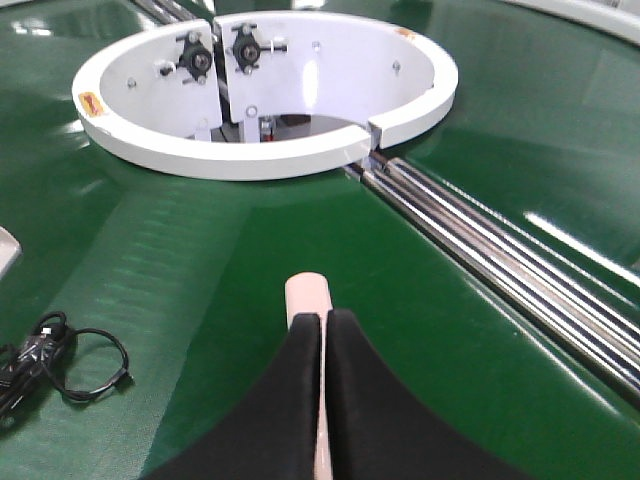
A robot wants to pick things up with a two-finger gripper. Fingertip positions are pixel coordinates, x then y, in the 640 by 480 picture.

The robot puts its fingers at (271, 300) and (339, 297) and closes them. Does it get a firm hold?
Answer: Yes

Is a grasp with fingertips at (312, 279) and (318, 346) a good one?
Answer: Yes

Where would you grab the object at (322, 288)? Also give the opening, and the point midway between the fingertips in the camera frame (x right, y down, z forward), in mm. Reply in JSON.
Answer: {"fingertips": [[274, 313], [340, 309]], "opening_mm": 59, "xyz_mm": [-10, 78, 443]}

